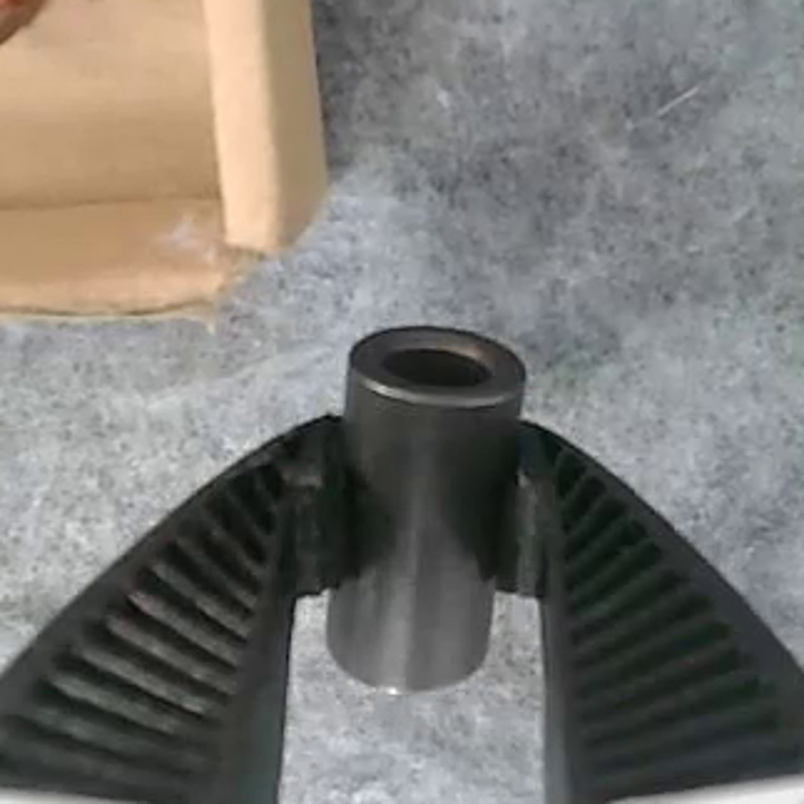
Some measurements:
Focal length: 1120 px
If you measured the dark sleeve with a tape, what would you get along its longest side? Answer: 40 mm
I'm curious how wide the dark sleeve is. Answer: 17 mm
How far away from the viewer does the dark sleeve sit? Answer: 116 mm
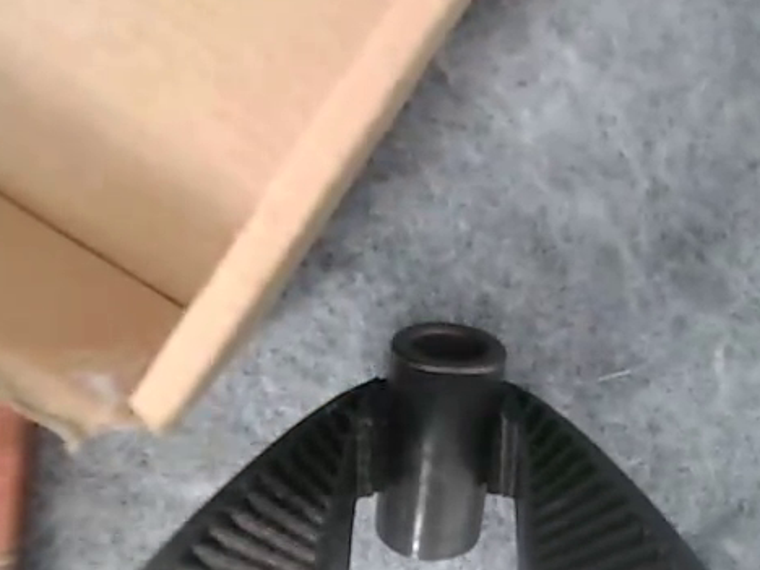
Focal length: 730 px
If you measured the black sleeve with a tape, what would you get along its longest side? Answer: 37 mm
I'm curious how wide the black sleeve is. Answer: 20 mm
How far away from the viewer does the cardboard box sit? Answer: 84 mm
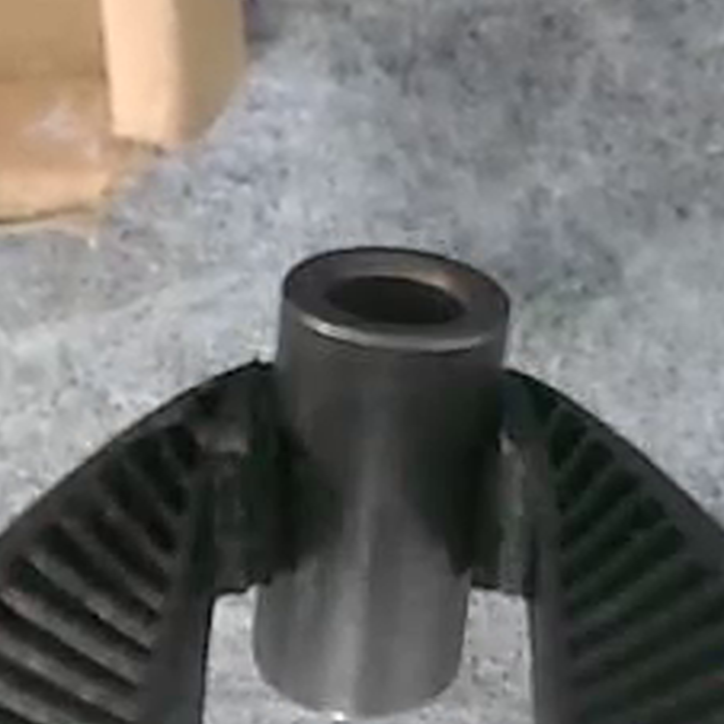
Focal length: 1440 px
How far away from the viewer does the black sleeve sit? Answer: 116 mm
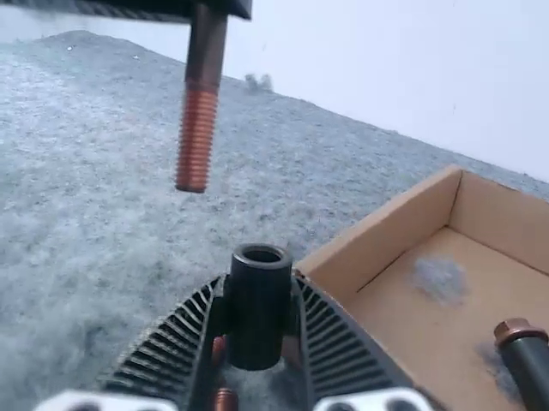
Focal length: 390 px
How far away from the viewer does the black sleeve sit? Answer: 110 mm
